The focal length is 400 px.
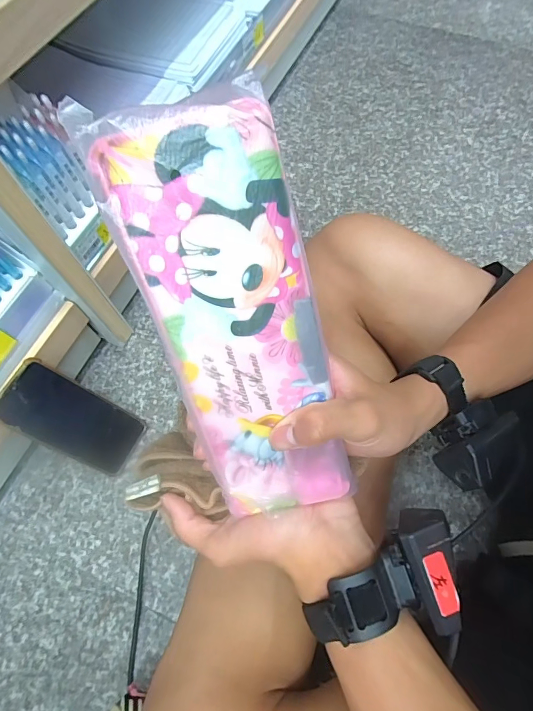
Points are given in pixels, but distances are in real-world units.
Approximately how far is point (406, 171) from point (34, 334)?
0.651 meters

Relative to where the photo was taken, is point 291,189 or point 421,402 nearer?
point 421,402

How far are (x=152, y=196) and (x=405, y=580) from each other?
260mm

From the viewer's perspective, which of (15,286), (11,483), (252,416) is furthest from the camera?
(11,483)

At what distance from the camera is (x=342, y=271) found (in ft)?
1.300

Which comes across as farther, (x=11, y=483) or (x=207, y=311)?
(x=11, y=483)

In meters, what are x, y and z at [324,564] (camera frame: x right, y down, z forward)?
(0.036, 0.128, 0.246)

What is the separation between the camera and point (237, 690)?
286mm

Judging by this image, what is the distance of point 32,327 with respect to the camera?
465 millimetres

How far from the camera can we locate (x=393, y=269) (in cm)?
38.4

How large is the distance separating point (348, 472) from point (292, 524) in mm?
48

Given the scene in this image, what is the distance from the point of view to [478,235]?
64.7cm

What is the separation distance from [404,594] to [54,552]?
16.70 inches

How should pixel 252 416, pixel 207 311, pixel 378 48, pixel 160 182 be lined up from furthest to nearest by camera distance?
pixel 378 48
pixel 252 416
pixel 207 311
pixel 160 182

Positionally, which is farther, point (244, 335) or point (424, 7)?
point (424, 7)

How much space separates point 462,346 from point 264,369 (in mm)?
178

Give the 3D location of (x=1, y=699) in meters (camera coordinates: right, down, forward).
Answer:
(-0.277, 0.360, 0.432)

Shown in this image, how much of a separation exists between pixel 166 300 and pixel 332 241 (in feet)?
0.833

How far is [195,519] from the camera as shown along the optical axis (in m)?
0.277

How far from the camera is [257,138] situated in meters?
0.163

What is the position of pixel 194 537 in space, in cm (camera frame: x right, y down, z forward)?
(-4.7, 12.1, 26.9)

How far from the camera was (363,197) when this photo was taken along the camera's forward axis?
2.261 feet

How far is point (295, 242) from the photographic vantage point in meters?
0.184
